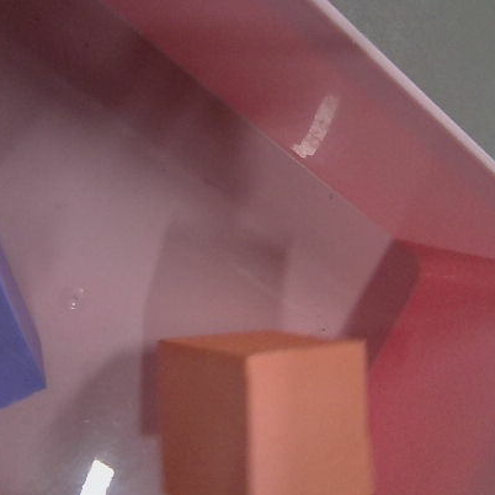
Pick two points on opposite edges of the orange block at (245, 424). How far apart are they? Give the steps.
Physical span: about 9.1 cm
Endpoints: (162, 429), (366, 417)
Apparent span = sqrt((366 - 162)^2 + (429 - 417)^2) = 204 px
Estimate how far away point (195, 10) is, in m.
0.213
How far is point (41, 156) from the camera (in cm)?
23.5
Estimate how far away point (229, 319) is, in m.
0.271
